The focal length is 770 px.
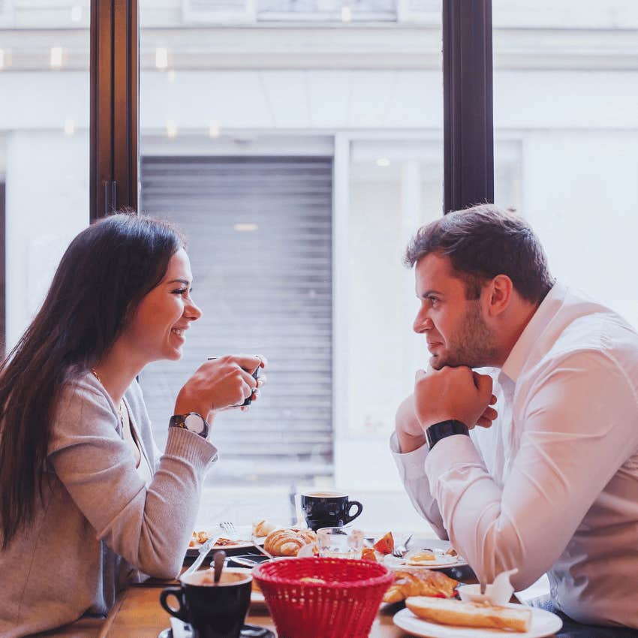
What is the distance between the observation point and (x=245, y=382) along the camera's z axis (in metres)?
1.67

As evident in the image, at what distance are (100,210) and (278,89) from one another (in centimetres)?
95

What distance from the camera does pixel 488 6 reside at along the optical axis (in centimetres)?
214

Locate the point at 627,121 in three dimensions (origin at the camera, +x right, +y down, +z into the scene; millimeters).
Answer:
(944, -604, 2354)

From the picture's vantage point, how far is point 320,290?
10.0 feet

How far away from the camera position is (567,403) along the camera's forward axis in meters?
1.30

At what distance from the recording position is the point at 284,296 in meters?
3.04

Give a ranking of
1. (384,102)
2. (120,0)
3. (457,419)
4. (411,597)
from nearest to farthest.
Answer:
(411,597), (457,419), (120,0), (384,102)

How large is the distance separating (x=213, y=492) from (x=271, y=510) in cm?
22

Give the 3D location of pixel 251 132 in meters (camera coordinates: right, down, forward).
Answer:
(-0.26, -0.72, 2.96)

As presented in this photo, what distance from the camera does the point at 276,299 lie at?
303 cm

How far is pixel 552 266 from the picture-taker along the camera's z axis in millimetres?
2252

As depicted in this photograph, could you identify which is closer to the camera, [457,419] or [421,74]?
[457,419]

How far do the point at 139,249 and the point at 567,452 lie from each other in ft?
3.16

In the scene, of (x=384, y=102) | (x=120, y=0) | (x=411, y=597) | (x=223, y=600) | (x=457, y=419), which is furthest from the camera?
(x=384, y=102)

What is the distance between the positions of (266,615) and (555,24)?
190cm

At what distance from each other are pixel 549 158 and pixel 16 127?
1.69m

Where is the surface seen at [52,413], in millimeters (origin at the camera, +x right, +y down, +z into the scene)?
(-495, 177, 1430)

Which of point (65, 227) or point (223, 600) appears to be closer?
point (223, 600)

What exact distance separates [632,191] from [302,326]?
130 cm

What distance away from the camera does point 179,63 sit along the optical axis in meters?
2.51

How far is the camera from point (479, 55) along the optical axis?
2121mm

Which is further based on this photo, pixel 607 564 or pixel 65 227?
pixel 65 227
